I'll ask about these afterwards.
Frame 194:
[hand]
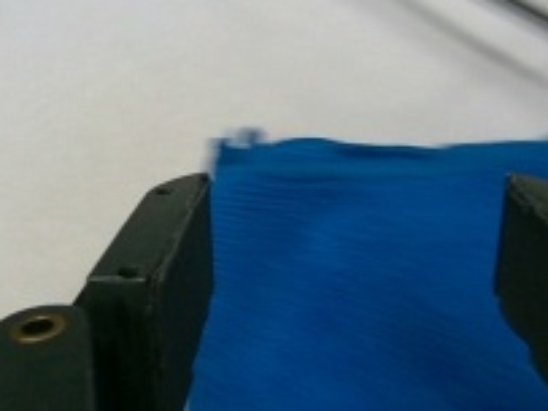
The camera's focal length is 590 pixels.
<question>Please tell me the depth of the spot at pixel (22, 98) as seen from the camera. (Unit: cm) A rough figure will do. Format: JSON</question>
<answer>{"value_cm": 24}</answer>
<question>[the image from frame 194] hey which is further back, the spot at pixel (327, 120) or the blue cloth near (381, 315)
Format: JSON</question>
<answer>{"value": "spot at pixel (327, 120)"}</answer>
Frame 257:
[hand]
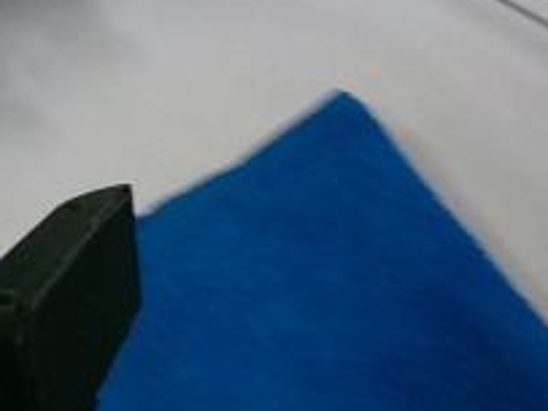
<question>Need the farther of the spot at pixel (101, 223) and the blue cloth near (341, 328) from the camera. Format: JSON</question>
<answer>{"value": "blue cloth near (341, 328)"}</answer>
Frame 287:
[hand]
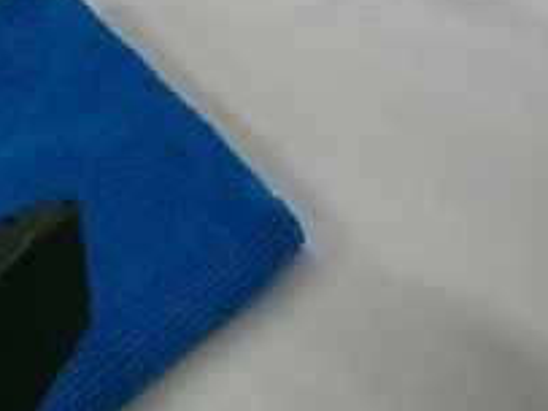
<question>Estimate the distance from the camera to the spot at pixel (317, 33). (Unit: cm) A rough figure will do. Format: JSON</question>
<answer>{"value_cm": 20}</answer>
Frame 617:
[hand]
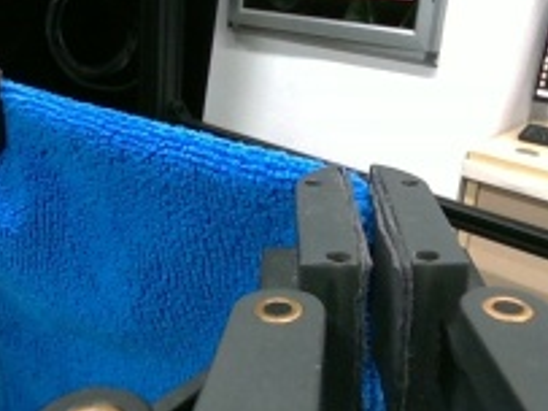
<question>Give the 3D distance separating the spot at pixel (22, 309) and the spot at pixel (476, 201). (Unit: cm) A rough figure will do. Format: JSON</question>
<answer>{"value_cm": 127}</answer>
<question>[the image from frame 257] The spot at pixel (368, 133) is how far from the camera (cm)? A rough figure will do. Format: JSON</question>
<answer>{"value_cm": 18}</answer>
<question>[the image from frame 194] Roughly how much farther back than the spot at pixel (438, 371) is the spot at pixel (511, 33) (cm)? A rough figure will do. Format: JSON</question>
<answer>{"value_cm": 7}</answer>
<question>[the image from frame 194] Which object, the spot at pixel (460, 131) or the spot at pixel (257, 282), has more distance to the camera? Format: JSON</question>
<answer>{"value": "spot at pixel (460, 131)"}</answer>
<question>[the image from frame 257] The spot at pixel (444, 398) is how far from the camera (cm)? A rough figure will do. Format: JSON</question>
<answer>{"value_cm": 14}</answer>
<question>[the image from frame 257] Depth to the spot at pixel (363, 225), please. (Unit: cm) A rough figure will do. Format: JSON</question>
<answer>{"value_cm": 17}</answer>
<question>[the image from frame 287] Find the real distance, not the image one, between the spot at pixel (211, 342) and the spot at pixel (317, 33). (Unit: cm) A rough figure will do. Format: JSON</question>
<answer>{"value_cm": 11}</answer>
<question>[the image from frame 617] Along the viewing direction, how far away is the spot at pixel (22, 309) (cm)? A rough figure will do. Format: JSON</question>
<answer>{"value_cm": 20}</answer>
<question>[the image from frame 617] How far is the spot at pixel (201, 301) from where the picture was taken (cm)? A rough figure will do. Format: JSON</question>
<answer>{"value_cm": 16}</answer>
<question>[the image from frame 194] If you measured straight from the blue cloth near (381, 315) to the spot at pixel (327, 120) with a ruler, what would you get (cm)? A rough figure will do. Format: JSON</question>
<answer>{"value_cm": 8}</answer>
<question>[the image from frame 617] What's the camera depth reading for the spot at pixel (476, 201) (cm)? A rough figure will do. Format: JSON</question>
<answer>{"value_cm": 134}</answer>
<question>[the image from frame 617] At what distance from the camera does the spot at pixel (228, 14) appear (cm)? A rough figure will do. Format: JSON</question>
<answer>{"value_cm": 162}</answer>
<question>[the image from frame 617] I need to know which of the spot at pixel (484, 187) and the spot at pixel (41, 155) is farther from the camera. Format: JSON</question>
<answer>{"value": "spot at pixel (484, 187)"}</answer>
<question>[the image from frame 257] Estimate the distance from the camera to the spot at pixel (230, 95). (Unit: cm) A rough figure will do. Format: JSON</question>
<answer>{"value_cm": 23}</answer>
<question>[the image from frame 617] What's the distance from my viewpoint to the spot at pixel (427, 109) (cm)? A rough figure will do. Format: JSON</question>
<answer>{"value_cm": 133}</answer>
